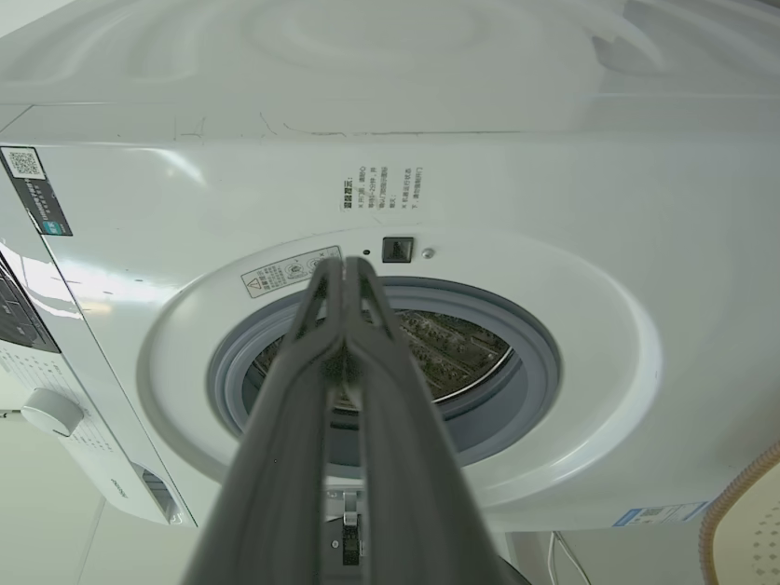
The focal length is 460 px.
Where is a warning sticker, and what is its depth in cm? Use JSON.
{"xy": [380, 187], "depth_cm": 27.9}
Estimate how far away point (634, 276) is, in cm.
32.4
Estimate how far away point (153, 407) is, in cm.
45.7
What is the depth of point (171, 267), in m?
0.32
